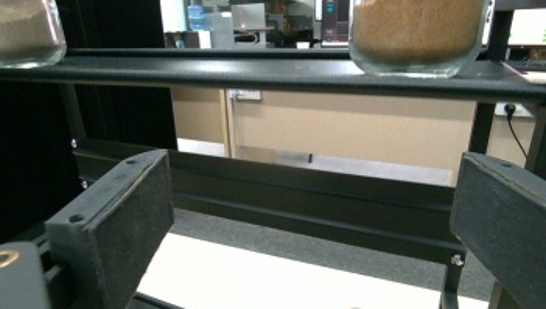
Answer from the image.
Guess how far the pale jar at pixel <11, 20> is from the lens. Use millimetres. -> The depth is 227 millimetres.
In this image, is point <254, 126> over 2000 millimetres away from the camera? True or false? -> False.
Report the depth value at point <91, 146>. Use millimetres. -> It's roughly 324 millimetres from the lens.
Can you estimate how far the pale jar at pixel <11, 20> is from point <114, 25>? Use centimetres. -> Close to 118.6 centimetres.
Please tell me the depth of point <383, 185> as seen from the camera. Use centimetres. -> About 22.3 centimetres from the camera.
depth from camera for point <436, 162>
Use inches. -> About 56.5 inches.
